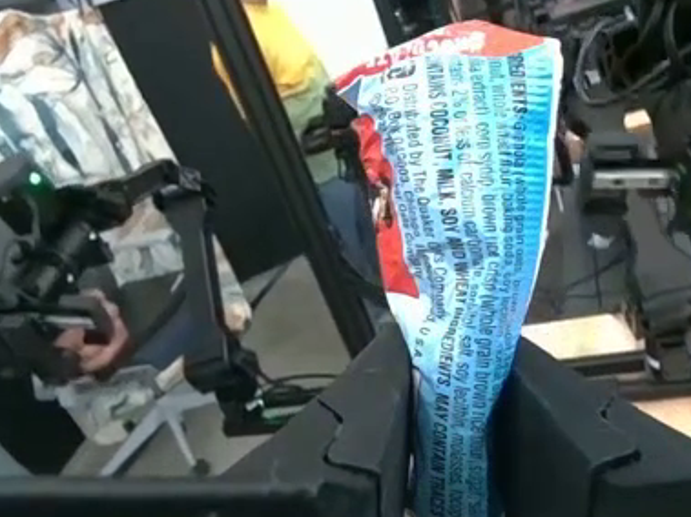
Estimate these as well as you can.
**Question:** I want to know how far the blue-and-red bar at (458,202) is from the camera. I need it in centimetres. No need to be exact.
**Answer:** approx. 8 centimetres

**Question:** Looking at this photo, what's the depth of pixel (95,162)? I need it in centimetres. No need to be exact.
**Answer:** approx. 295 centimetres

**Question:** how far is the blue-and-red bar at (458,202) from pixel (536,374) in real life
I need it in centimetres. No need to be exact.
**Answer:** approx. 3 centimetres

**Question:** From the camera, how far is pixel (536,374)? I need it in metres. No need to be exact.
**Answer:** approx. 0.08 metres

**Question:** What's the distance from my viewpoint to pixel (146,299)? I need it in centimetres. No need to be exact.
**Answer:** approx. 244 centimetres

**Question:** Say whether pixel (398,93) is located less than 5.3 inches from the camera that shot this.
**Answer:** yes

